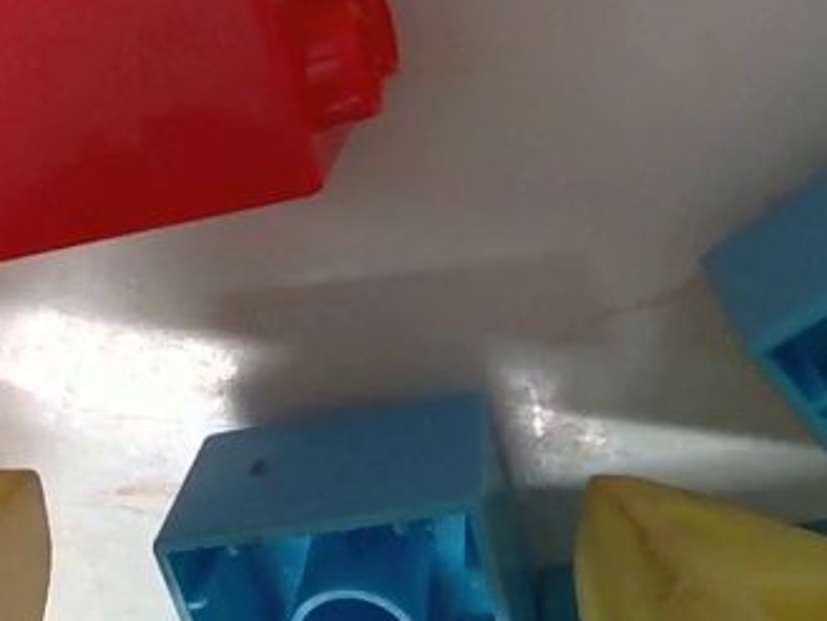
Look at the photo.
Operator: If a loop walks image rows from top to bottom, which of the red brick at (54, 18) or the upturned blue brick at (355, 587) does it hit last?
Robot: The upturned blue brick.
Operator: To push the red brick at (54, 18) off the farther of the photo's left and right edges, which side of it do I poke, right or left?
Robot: Left.
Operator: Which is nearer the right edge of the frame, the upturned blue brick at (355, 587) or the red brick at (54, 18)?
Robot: The upturned blue brick.
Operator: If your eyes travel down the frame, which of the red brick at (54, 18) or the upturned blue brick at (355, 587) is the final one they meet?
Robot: The upturned blue brick.
